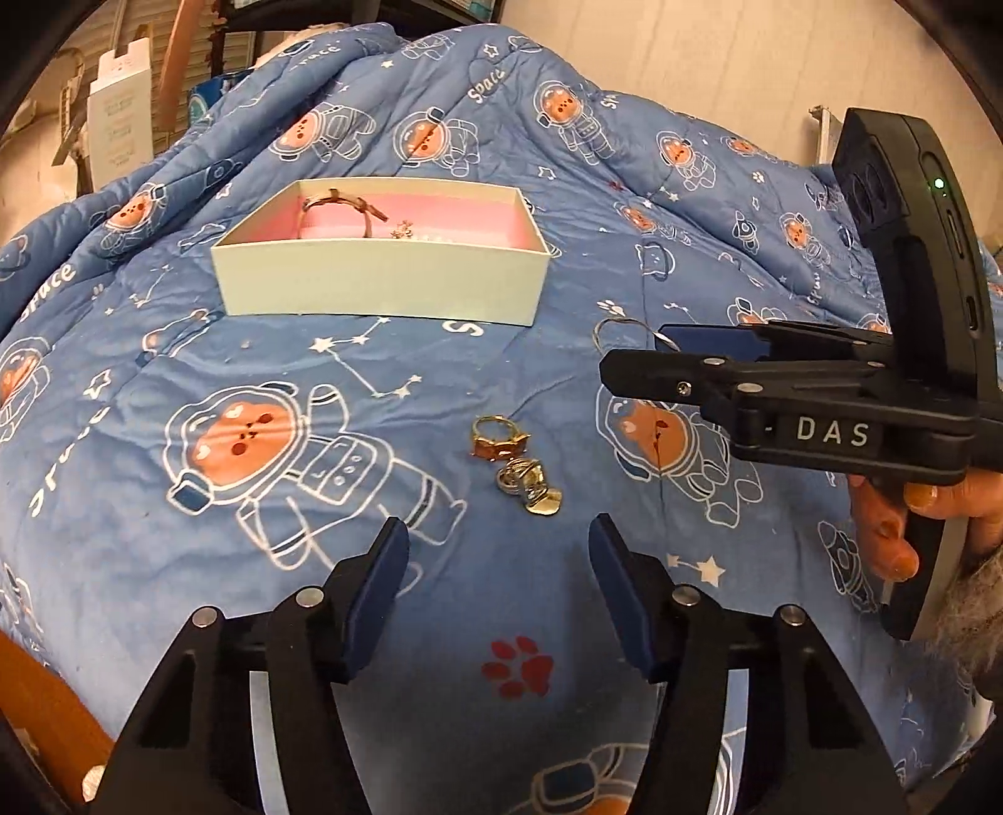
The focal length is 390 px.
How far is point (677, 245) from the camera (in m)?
0.358
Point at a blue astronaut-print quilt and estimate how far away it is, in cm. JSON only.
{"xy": [189, 456], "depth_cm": 12.1}
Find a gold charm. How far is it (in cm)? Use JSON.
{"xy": [513, 445], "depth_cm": 16.1}
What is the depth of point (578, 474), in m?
0.161
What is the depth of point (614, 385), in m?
0.143
